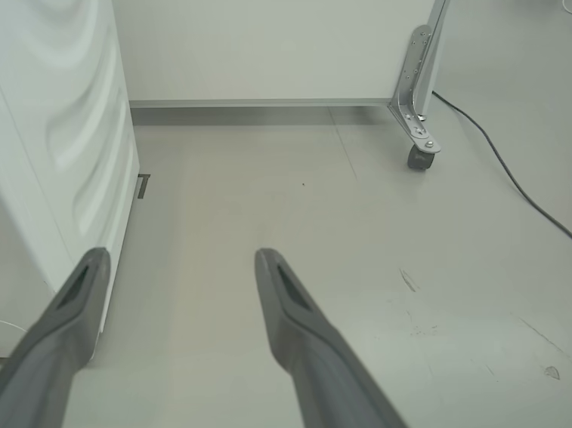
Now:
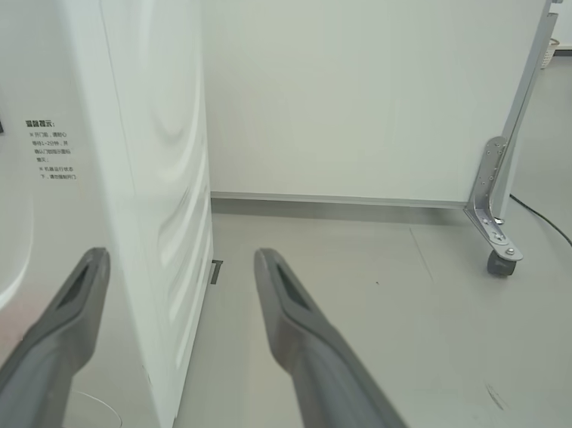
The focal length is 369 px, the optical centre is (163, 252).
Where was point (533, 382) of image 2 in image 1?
[442, 267]
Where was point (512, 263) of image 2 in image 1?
[431, 156]
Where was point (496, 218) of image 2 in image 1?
[418, 114]
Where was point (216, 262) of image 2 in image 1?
[143, 176]
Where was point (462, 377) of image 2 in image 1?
[379, 267]
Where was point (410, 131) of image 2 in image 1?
[337, 19]
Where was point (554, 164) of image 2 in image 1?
[476, 61]
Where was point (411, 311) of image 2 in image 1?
[334, 210]
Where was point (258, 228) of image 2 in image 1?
[187, 137]
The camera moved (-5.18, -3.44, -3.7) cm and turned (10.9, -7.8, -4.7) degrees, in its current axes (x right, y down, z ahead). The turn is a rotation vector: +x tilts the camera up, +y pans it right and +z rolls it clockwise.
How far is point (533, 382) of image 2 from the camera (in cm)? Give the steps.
Same point in image 1: (442, 267)
Lens distortion: too large to triangulate
Estimated depth: about 55.8 cm
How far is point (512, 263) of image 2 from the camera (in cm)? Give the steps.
Same point in image 1: (431, 156)
Lens distortion: too large to triangulate
Estimated depth: about 71.9 cm
